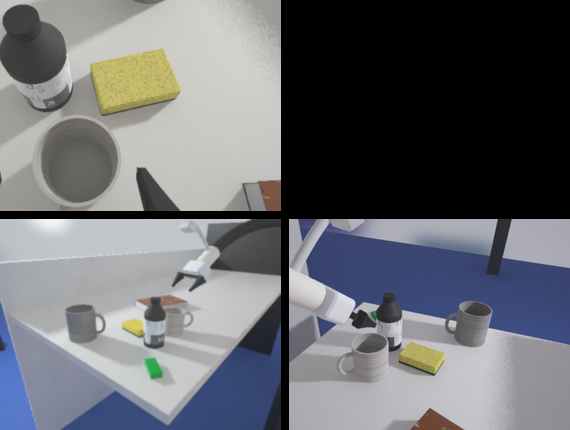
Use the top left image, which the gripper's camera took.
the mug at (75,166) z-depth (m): 0.302
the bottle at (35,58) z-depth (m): 0.217
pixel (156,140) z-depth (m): 0.333
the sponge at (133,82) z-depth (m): 0.325
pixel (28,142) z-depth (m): 0.305
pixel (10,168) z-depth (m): 0.292
